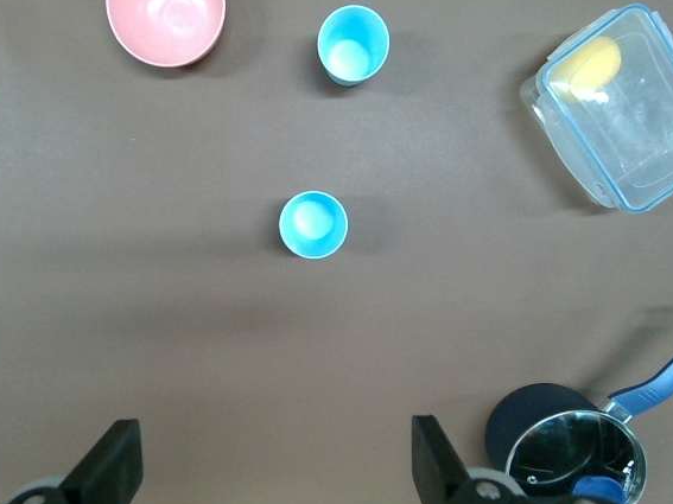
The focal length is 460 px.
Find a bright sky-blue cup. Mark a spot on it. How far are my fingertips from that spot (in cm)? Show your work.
Where the fingertips would meet: at (279, 422), depth ≈ 16.4 cm
Bright sky-blue cup: at (355, 39), depth ≈ 54.2 cm
Forward = object depth - fingertip depth = 54.2 - 16.4 = 37.8 cm
Right of the fingertips ≈ 6.6 cm
Down from the fingertips ≈ -31.6 cm
Straight-line distance = √(forward² + right² + down²) = √(37.8² + 6.6² + (-31.6)²) = 49.7 cm
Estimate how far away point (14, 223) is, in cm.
60.5
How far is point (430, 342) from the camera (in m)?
0.62
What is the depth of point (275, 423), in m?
0.65
